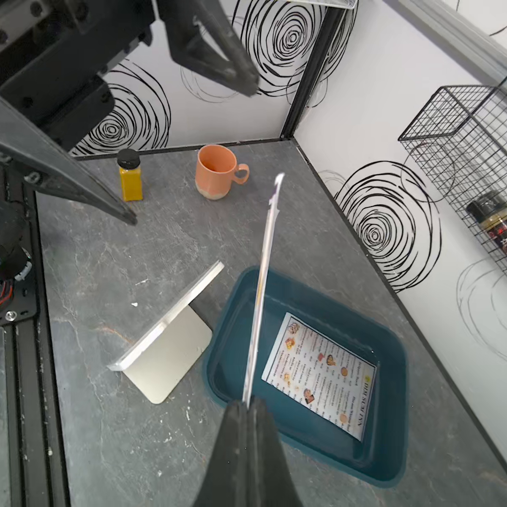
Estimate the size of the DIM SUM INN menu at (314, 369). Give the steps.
Actual size ≈ 20.6 cm
Edges: (274, 345), (369, 404)
Apparent size = sqrt((369 - 274)^2 + (404 - 345)^2) = 112 px
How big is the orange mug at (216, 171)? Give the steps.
Actual size ≈ 11.6 cm
Edges: (199, 191), (233, 153)
Apparent size = sqrt((233 - 199)^2 + (191 - 153)^2) = 51 px
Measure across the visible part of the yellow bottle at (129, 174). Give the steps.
Actual size ≈ 10.5 cm
Edges: (126, 149), (134, 200)
Apparent size = sqrt((134 - 126)^2 + (200 - 149)^2) = 52 px
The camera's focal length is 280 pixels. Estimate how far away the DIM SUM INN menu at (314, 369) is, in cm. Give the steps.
Depth = focal length * actual size / apparent size = 280 * 20.6 / 112 = 51.5 cm
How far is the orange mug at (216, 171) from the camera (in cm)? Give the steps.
Depth = focal length * actual size / apparent size = 280 * 11.6 / 51 = 63.7 cm
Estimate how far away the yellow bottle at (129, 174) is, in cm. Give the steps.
Depth = focal length * actual size / apparent size = 280 * 10.5 / 52 = 56.5 cm
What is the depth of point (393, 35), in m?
0.621
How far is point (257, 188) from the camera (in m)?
0.762
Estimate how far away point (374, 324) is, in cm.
55.6
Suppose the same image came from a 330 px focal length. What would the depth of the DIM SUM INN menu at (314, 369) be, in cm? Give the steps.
Depth = focal length * actual size / apparent size = 330 * 20.6 / 112 = 60.7 cm
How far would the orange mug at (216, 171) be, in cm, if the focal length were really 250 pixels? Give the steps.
Depth = focal length * actual size / apparent size = 250 * 11.6 / 51 = 56.9 cm
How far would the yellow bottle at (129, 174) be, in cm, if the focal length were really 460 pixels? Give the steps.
Depth = focal length * actual size / apparent size = 460 * 10.5 / 52 = 92.9 cm
